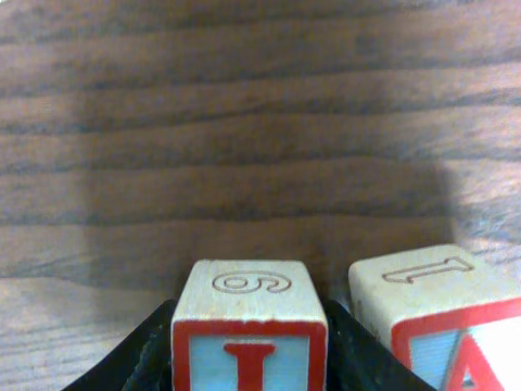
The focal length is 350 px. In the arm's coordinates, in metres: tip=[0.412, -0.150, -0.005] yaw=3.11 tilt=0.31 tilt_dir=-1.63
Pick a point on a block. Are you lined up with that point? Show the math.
Block: pixel (250, 327)
Where the gripper would land: (243, 320)
Offset right in the picture ≈ 0.002 m
Offset up in the picture ≈ 0.012 m
Picture right, in the arm's axes = (cos(yaw), sin(yaw)) = (cos(3.11), sin(3.11)) = (-1.000, 0.032)
Picture up, in the arm's axes = (-sin(yaw), cos(yaw)) = (-0.032, -1.000)
Move = offset right × picture right + offset up × picture up = 0.002 × (-1.000, 0.032) + 0.012 × (-0.032, -1.000) = (-0.002, -0.012) m
Target = tip + move = (0.412, -0.150) + (-0.002, -0.012) = (0.410, -0.162) m
Length of the move = √((-0.002)² + (-0.012)²) = 0.012 m
Lined up (within 0.02 m)? 0.012 < 0.02, so yes
